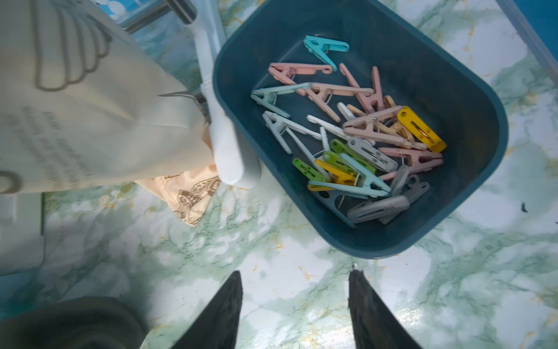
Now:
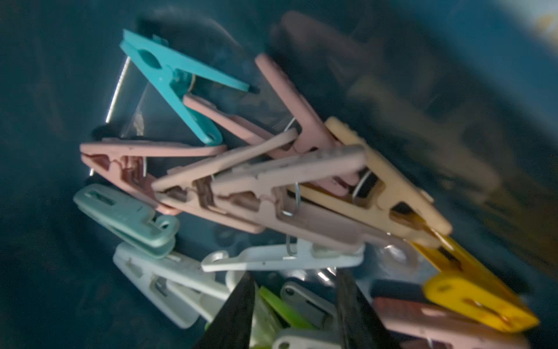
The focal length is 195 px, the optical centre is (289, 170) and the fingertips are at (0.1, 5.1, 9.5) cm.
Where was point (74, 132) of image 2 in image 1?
[269, 59]
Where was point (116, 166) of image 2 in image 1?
[286, 70]
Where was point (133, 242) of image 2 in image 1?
[274, 111]
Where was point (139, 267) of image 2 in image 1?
[275, 118]
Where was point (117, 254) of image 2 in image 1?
[267, 111]
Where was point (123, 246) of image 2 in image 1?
[269, 111]
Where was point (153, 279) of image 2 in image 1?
[282, 125]
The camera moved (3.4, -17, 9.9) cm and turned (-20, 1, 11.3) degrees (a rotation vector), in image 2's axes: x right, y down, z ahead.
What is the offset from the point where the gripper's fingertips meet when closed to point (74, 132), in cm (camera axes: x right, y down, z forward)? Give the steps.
In image 1: (269, 59)
Lens distortion: small, but non-square pixels can throw off triangulation
Depth ≈ 9.2 cm
Right of the camera = (x - centre x) × depth / focal length = (74 - 289) × 9.2 / 195 = -10.1 cm
Down from the camera = (y - centre y) × depth / focal length = (132 - 170) × 9.2 / 195 = -1.8 cm
From the fingertips = (right, down, depth) - fingertips = (-10.1, -1.8, 9.2) - (0.1, 5.1, 9.5) = (-10.2, -6.9, -0.3) cm
Is that point where the fingertips would close? no
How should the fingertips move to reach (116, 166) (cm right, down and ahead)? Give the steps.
In image 1: (286, 70)
Lens distortion: small, but non-square pixels can throw off triangulation
Depth ≈ 9.1 cm
Right of the camera = (x - centre x) × depth / focal length = (116 - 289) × 9.1 / 195 = -8.1 cm
Down from the camera = (y - centre y) × depth / focal length = (166 - 170) × 9.1 / 195 = -0.2 cm
From the fingertips = (right, down, depth) - fingertips = (-8.1, -0.2, 9.1) - (0.1, 5.1, 9.5) = (-8.2, -5.3, -0.4) cm
Is that point where the fingertips would close? no
